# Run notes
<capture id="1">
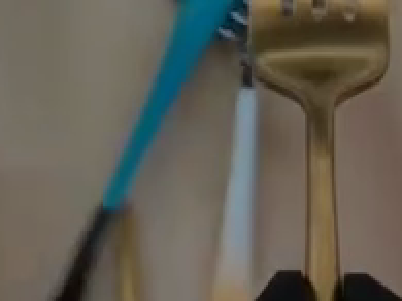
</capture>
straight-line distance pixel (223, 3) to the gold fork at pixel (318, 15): 3 inches
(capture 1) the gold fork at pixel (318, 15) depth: 5 inches
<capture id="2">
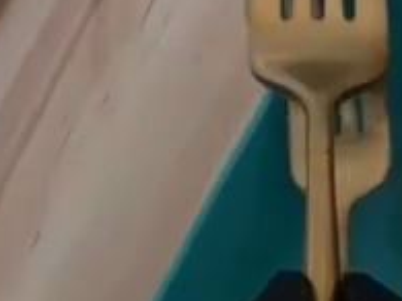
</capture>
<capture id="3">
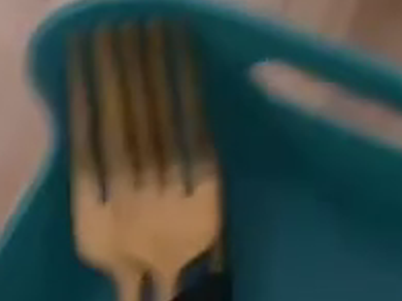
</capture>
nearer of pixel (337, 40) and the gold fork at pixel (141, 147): the gold fork at pixel (141, 147)
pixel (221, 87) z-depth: 7 inches
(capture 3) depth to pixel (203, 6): 6 inches
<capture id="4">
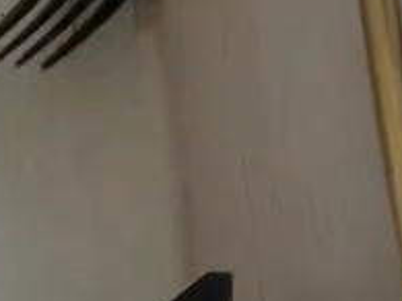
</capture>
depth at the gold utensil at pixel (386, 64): 5 inches
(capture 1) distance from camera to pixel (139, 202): 7 inches
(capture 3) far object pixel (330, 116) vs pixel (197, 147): pixel (330, 116)
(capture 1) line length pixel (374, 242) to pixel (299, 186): 1 inch
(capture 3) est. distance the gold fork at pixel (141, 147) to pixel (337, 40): 4 inches
